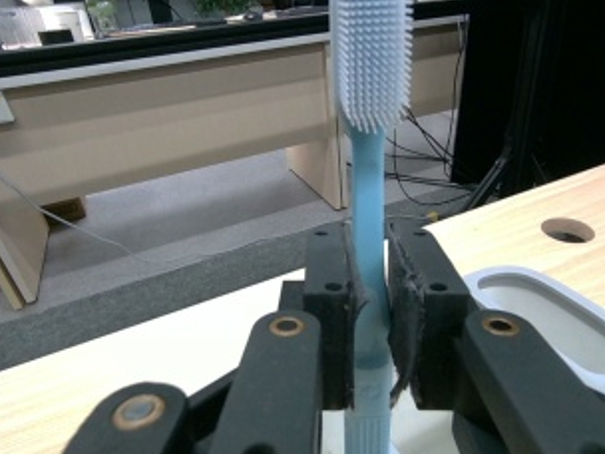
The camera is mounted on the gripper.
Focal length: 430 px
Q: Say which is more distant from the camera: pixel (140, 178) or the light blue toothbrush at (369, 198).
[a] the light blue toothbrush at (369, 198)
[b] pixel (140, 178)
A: b
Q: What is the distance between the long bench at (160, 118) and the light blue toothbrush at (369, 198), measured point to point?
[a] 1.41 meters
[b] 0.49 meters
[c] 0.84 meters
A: a
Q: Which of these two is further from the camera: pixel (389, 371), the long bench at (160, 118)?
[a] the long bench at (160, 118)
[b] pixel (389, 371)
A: a
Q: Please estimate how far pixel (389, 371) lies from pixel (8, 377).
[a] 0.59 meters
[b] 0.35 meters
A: b
